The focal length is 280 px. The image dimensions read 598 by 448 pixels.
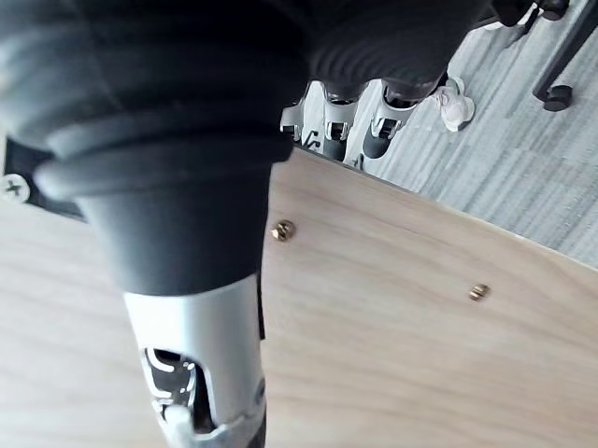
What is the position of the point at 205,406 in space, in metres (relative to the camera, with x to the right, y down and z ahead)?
(-0.019, 0.039, 0.063)

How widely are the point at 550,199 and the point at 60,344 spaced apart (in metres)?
0.985

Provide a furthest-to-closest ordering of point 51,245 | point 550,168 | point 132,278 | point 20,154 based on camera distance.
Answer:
1. point 550,168
2. point 51,245
3. point 20,154
4. point 132,278

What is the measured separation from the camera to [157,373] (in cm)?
6.2

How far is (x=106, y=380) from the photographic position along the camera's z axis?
0.162 metres

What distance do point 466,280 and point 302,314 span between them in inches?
3.98

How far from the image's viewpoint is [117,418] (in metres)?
0.171

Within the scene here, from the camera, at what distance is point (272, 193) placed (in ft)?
0.451

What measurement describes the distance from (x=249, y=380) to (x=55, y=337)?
5.57 inches

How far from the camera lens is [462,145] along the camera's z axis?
1.022 metres

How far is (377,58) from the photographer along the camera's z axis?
0.071m

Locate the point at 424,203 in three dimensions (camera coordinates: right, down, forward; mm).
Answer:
(71, -16, 148)

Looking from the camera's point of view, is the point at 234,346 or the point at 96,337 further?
the point at 96,337

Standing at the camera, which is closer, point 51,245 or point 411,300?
point 51,245

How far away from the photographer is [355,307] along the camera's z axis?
0.549 ft

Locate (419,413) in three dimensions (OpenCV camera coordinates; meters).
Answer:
(0.094, 0.132, 0.206)

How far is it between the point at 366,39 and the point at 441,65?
3.3cm

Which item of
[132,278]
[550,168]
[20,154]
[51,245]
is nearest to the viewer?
[132,278]

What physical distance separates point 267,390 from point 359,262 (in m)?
0.103

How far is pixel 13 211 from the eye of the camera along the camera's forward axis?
119mm

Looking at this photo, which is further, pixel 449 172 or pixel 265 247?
pixel 449 172

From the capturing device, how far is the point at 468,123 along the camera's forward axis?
1.018 m

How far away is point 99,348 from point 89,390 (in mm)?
32
